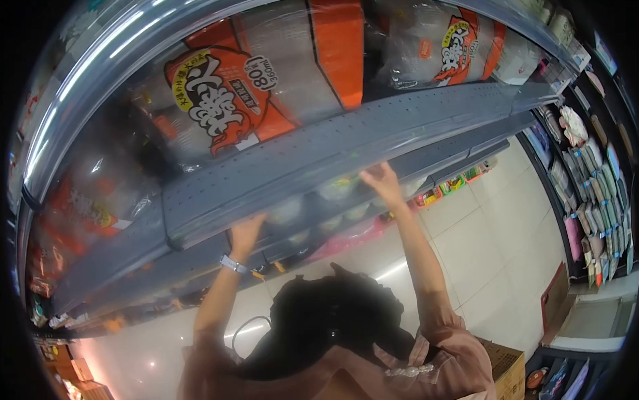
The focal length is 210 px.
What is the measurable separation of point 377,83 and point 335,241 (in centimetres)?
90.9

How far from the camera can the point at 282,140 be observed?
33.6cm

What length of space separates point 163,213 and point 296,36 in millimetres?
350

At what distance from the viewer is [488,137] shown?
0.720m

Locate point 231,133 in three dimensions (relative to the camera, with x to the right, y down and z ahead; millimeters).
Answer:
(-125, -95, 268)

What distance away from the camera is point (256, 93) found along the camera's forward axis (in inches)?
9.19

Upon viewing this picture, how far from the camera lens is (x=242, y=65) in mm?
196

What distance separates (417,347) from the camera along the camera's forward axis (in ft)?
0.621

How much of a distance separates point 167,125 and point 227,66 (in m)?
0.115

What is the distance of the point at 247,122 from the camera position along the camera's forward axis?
264 millimetres

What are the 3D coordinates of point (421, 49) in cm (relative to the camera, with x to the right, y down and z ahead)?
(17.0, -26.2, 26.0)

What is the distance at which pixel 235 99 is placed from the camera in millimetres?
230

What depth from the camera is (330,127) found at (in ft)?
1.119

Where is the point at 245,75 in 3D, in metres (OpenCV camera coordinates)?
(-0.089, -0.149, 0.208)

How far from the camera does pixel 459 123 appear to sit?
13.79 inches

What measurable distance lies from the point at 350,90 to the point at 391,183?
24.5 cm

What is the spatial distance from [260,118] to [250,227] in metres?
0.239
